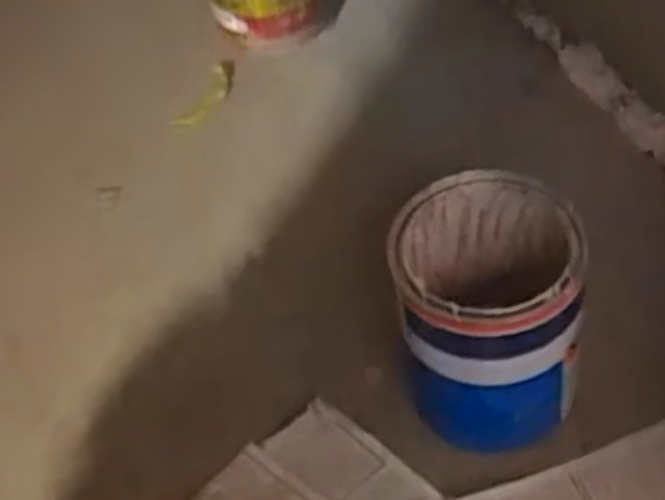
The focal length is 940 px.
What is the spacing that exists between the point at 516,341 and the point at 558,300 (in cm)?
4.8

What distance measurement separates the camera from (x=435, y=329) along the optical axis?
746 mm

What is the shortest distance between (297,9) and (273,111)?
0.465 feet

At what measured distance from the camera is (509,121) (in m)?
1.245

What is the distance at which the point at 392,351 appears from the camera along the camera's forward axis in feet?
3.007

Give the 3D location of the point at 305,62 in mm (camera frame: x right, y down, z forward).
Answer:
(-31, -246, 1286)

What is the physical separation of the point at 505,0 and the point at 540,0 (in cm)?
5.4

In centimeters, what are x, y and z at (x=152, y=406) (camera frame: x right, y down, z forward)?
(-16.4, 14.7, 91.2)

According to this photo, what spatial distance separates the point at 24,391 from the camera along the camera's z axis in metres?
0.901

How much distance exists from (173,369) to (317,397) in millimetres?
141

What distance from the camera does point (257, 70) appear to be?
4.085 feet

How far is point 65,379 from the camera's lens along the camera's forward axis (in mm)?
917

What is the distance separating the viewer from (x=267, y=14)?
4.092 ft

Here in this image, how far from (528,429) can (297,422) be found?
0.220 meters

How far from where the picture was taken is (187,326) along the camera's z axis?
0.970 metres

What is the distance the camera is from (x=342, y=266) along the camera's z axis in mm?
1010

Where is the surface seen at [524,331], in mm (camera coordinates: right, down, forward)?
(150, 64, 725)

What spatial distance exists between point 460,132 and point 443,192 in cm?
40.8

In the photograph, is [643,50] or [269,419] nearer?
[269,419]
